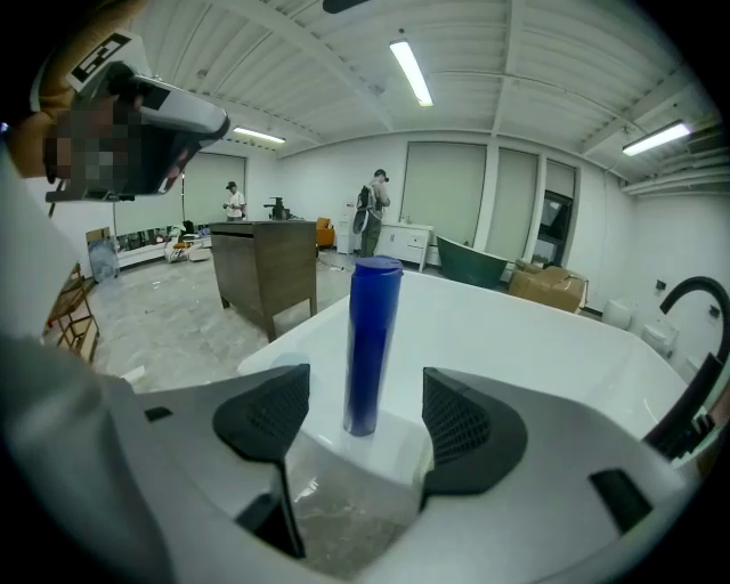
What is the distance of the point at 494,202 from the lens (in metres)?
2.489

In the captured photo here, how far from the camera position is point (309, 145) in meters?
3.680

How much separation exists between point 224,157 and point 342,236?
4.162 meters

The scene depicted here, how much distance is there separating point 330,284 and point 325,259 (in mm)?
1310

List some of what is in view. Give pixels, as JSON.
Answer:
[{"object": "white bathtub", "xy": [514, 341]}, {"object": "tall blue bottle", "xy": [373, 341]}, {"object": "black faucet", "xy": [695, 395]}]

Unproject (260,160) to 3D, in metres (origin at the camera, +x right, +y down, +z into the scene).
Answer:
(-3.091, -3.760, 3.999)

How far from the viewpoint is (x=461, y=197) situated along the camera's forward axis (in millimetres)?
2774

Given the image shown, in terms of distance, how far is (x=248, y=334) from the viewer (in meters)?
1.082

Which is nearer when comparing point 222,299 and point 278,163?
point 222,299

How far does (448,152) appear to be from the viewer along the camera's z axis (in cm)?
259.4

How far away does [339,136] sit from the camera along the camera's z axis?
3.219 metres

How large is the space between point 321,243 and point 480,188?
3.637m

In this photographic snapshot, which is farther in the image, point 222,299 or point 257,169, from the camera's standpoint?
point 257,169

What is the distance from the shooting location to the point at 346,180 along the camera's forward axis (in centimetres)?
371.3

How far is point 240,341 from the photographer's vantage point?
1.001 meters

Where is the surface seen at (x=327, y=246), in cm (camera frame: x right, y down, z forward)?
(-94.3, -101.8, 437.2)

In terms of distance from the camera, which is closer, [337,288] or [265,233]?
[265,233]

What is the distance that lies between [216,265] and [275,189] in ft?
15.835
